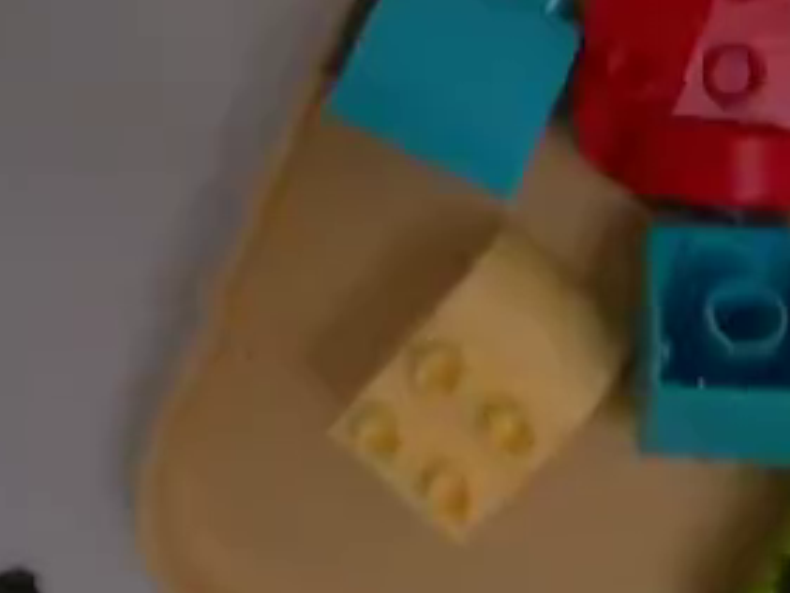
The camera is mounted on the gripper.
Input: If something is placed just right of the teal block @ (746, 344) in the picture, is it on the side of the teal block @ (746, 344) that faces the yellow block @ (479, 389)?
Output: No
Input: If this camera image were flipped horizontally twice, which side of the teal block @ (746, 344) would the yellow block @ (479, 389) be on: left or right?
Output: Left
